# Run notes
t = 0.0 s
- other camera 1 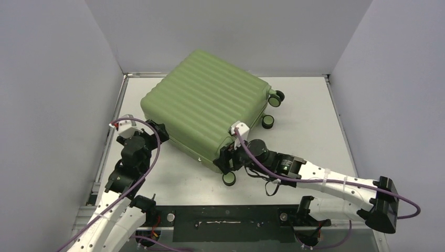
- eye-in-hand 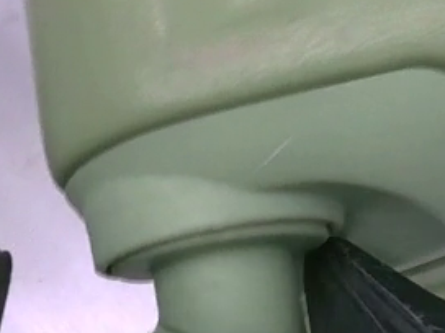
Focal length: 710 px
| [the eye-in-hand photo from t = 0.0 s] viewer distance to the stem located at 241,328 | 4.5 inches |
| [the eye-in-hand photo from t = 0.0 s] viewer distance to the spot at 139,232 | 4.6 inches |
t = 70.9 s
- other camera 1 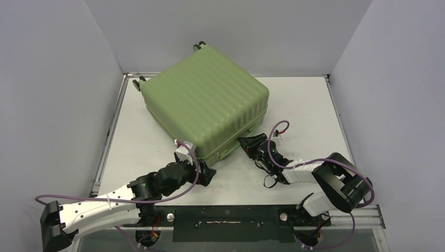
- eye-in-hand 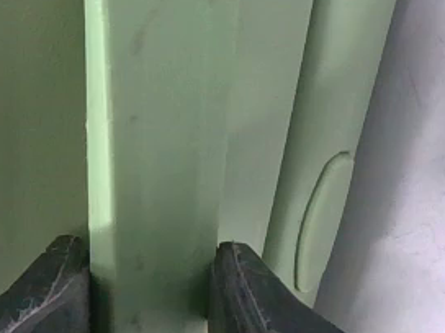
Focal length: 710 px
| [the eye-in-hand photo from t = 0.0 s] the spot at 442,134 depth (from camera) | 4.5 inches |
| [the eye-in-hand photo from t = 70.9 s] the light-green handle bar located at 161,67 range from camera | 4.4 inches |
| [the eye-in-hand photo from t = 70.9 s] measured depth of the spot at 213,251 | 5.3 inches |
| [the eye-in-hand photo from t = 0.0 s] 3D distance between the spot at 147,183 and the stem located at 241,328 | 1.1 inches |
